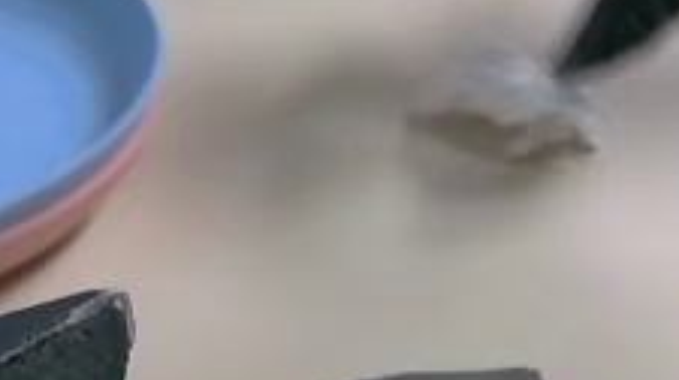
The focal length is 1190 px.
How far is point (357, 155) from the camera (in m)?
0.369
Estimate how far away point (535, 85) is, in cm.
37.6
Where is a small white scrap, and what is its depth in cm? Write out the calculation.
Location: (502, 104)
Endpoints: (417, 107), (589, 107)
Apparent size = 589 - 417 = 172 px
Actual size ≈ 5.6 cm
Distance = focal length · actual size / apparent size = 1190 · 5.6 / 172 = 38.7 cm
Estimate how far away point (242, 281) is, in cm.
31.2
